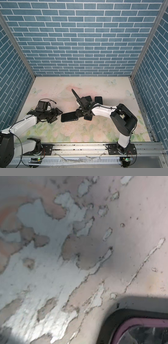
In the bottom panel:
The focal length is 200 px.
**Less than 30 centimetres between the lens and the point at x=122, y=230? True or false?**
true

**If I'm looking through this camera, how far away is the point at x=150, y=341?**
It's roughly 12.9 centimetres from the lens.

**Checking: how far is the black phone case at pixel x=114, y=321 from my camera right now?**
12.0 centimetres.

**At what distance from the camera does the point at x=153, y=180 appear?**
Estimated at 11.3 centimetres.

**Need to know if the point at x=104, y=201 is further from the camera than the point at x=153, y=285. True or false?**
false

**The point at x=153, y=285 to the black phone case at pixel x=114, y=321, how far?**
They're about 3.7 centimetres apart.

